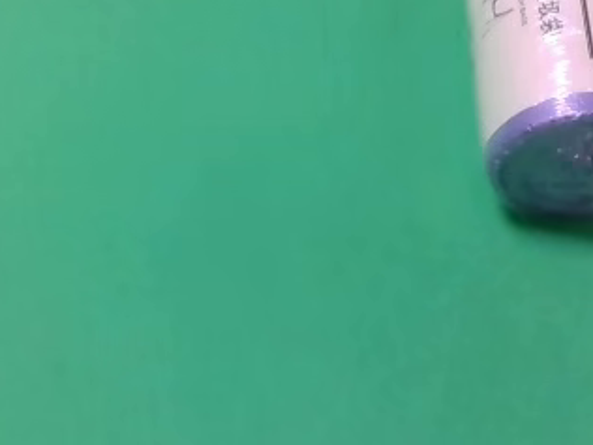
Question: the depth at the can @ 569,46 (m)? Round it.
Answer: ~0.36 m.

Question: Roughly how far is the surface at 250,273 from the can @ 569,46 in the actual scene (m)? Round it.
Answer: ~0.13 m.

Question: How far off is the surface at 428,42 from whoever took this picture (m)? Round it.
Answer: ~0.45 m.

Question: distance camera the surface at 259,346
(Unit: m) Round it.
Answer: ~0.39 m.

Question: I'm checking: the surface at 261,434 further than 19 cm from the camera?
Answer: Yes.

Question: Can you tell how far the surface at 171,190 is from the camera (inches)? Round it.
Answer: ~16 in.

